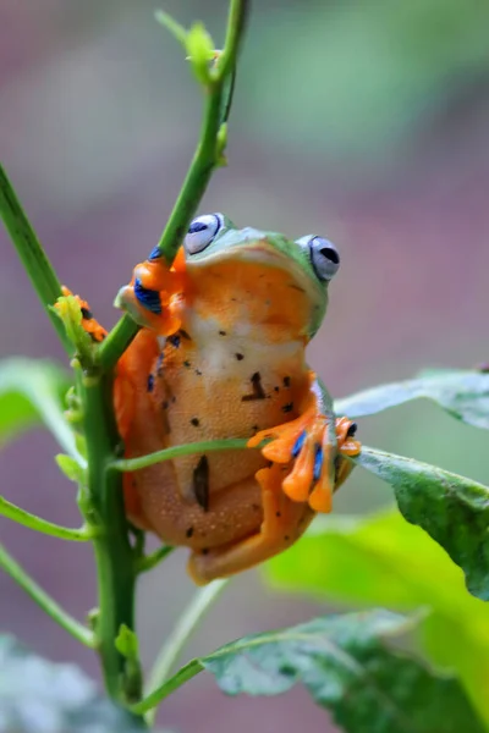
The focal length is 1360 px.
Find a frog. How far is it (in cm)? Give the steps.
Location: (230, 393)
Endpoints: (226, 218), (230, 573)
Size in pixels = sqrt((230 - 226)**2 + (573 - 218)**2) = 355 px
Physical size ~ 5.9 cm
Depth = focal length * physical size / size in pixels = 1360 * 5.9 / 355 = 22.6 cm
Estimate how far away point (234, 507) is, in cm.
23.4
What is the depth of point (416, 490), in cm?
20.8
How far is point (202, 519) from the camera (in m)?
0.236
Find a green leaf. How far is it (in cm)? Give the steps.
Location: (347, 674)
Endpoints: (201, 660), (467, 701)
Size in pixels = sqrt((467 - 201)**2 + (701 - 660)**2) = 269 px
Physical size ~ 4.7 cm
Depth = focal length * physical size / size in pixels = 1360 * 4.7 / 269 = 23.8 cm
